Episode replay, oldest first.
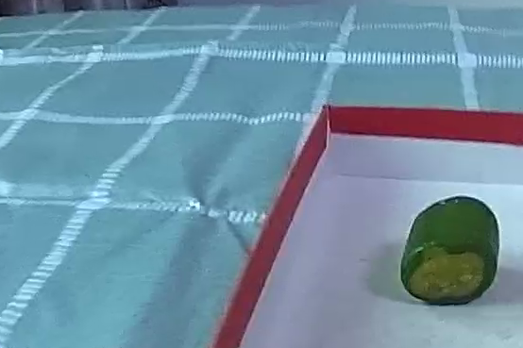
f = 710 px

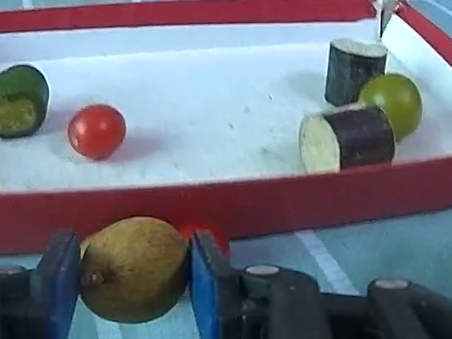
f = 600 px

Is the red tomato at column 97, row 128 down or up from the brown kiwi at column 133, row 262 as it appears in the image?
up
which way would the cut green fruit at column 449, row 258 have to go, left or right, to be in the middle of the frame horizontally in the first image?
left
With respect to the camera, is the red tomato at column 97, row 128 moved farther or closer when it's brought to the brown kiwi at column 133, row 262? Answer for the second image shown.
closer
